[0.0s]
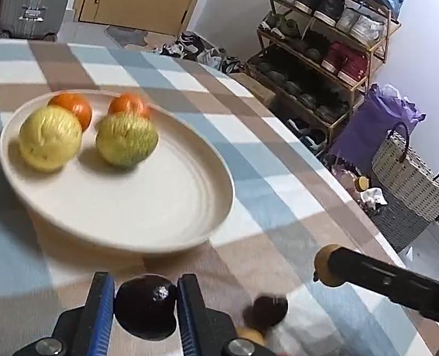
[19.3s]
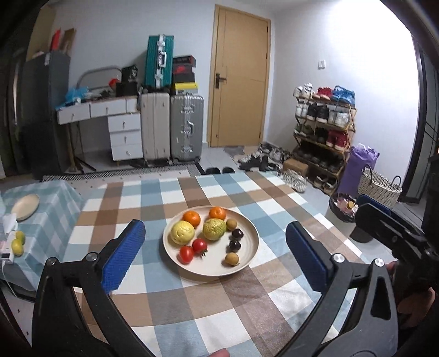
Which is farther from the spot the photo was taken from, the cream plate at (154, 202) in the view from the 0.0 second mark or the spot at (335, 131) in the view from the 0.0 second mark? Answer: The spot at (335, 131) in the view from the 0.0 second mark
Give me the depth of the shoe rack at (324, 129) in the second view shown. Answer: 144.2 centimetres
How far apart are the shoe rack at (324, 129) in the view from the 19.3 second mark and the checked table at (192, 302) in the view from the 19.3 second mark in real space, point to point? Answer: 181.3 centimetres
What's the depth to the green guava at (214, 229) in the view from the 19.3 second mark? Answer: 32.5 centimetres
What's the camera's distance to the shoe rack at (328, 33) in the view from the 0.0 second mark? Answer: 162.5 centimetres
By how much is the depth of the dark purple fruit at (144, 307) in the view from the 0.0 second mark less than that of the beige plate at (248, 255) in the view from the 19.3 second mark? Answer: 19.0 centimetres
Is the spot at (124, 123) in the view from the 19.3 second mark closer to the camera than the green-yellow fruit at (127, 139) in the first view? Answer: No
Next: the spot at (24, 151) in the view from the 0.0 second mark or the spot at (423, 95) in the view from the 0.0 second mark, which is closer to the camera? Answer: The spot at (24, 151) in the view from the 0.0 second mark
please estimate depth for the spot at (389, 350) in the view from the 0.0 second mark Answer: 27.2 centimetres
